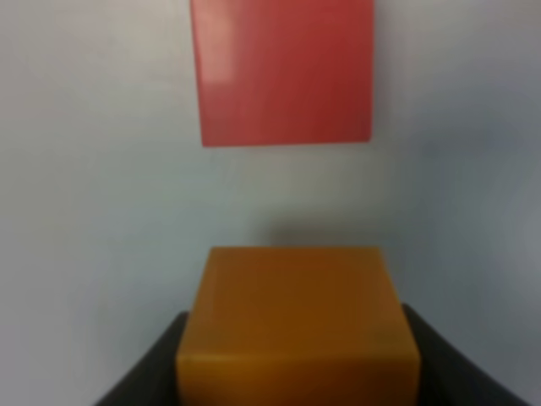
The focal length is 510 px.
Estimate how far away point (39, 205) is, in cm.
17.4
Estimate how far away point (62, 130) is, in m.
0.168
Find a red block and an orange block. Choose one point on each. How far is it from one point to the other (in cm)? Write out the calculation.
Red block: pixel (284, 65), depth ≈ 12.4 cm
Orange block: pixel (292, 326), depth ≈ 10.8 cm
Gap across the image ≈ 5.9 cm
Depth gap = 12.4 - 10.8 = 1.6 cm
Distance = √(gap across the image² + depth gap²) = √(5.9² + 1.6²) = 6.1 cm
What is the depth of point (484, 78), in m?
0.162
